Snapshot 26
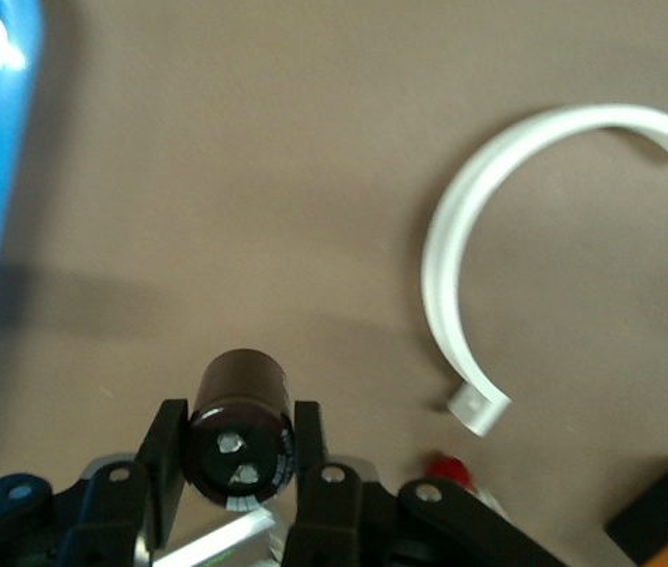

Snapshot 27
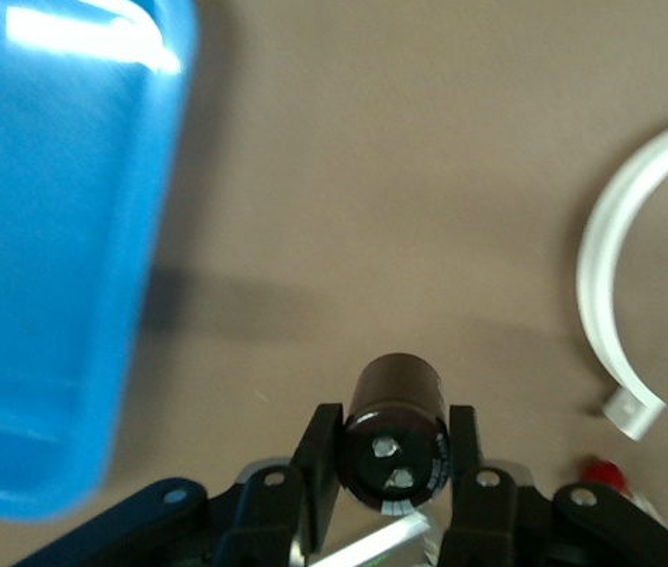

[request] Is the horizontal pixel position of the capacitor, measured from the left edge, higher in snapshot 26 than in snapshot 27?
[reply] no
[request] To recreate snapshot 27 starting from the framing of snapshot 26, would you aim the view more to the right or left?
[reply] left
